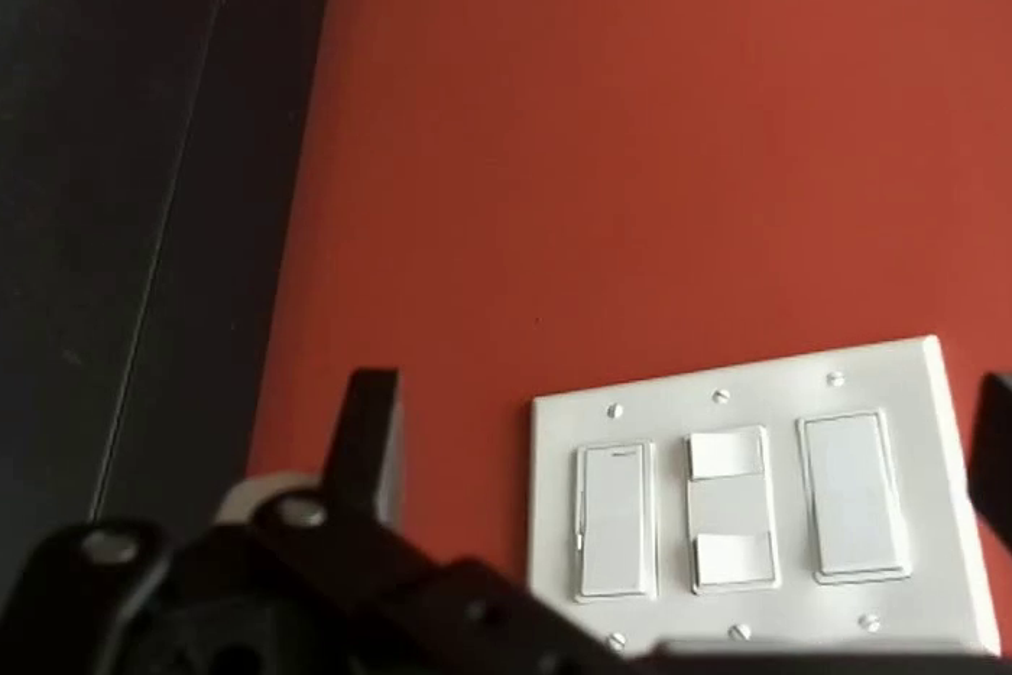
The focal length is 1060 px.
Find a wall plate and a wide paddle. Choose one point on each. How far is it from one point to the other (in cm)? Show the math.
Wall plate: at (779, 392), depth ≈ 42.1 cm
Wide paddle: at (852, 499), depth ≈ 38.7 cm
Difference in the image plane ≈ 3.9 cm
Depth difference = 42.1 - 38.7 = 3.4 cm
Distance = √(difference in the image plane² + depth difference²) = √(3.9² + 3.4²) = 5.2 cm
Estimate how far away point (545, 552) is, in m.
0.422
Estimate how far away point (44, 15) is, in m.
0.407
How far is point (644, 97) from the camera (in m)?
0.522
